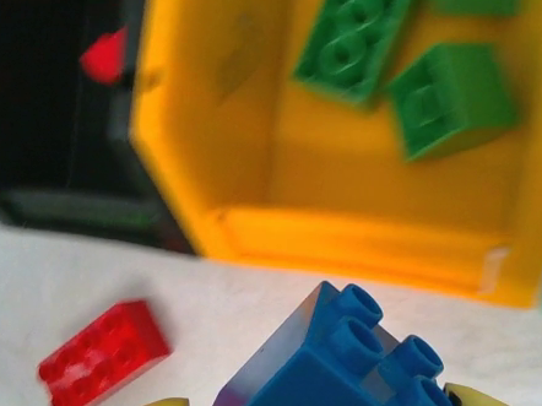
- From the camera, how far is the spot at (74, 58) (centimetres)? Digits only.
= 26.1
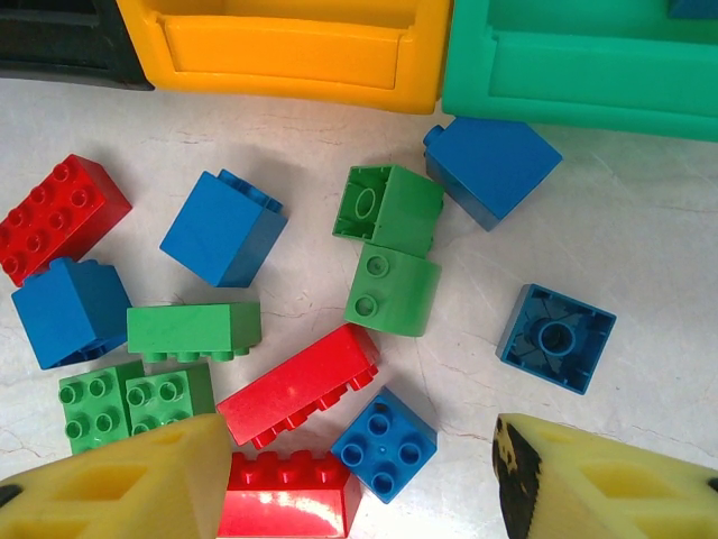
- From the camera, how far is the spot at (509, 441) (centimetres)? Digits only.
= 8.3
